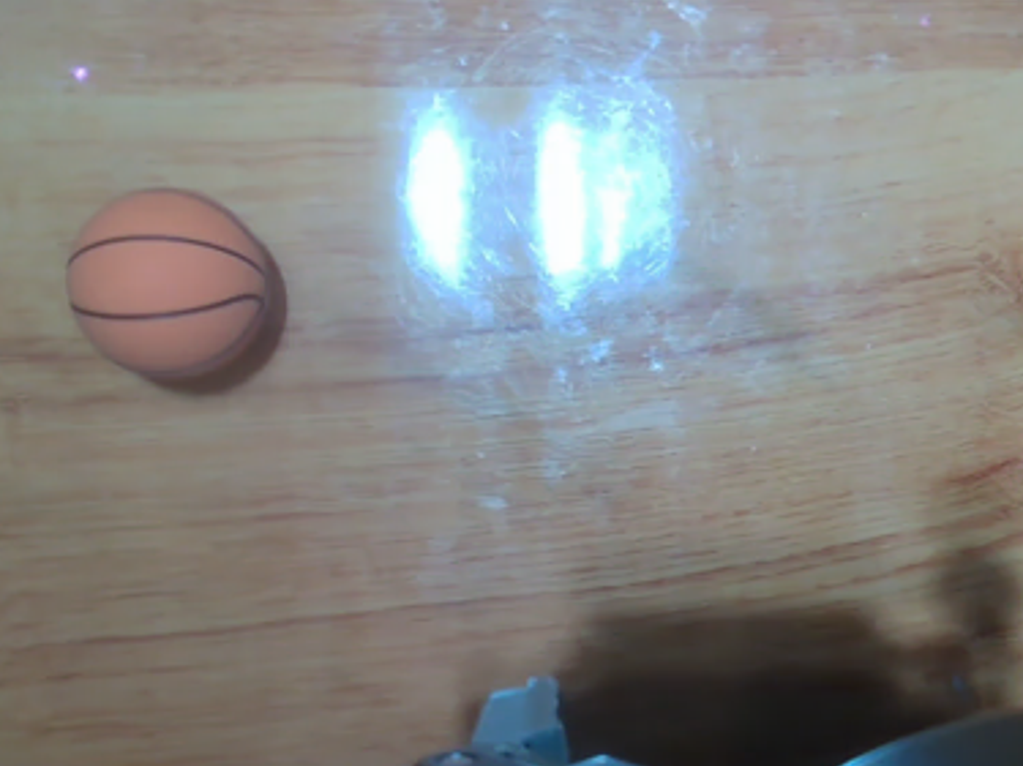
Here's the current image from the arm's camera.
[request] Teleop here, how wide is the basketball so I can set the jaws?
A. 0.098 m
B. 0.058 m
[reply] B. 0.058 m
